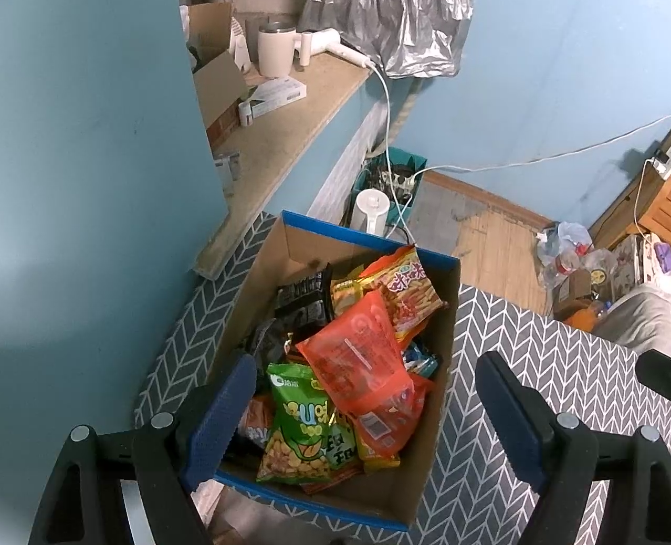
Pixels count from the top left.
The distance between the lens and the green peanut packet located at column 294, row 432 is 26.8 cm.
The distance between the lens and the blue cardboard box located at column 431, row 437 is 26.7 cm.
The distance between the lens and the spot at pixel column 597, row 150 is 94.3 cm.
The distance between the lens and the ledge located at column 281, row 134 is 56.2 cm.
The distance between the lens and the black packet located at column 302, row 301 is 38.2 cm.
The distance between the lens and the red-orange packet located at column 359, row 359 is 28.8 cm.
